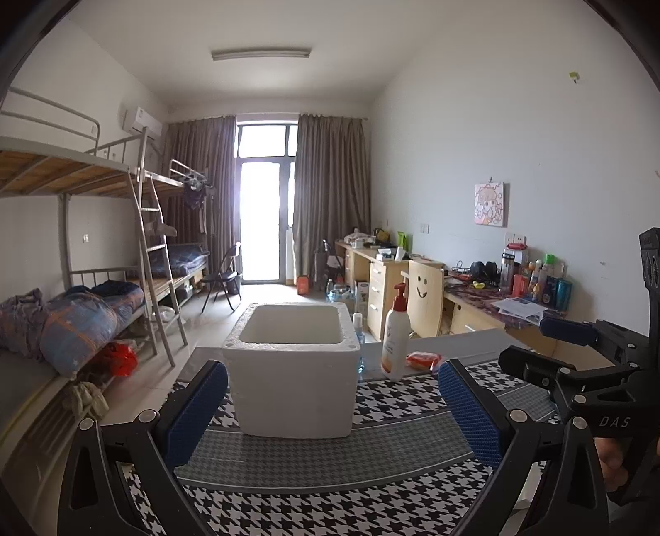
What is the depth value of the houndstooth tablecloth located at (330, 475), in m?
0.25
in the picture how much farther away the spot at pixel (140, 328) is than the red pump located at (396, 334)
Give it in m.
1.35
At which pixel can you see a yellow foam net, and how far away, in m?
yellow foam net not visible
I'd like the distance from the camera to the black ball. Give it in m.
can't see any black ball
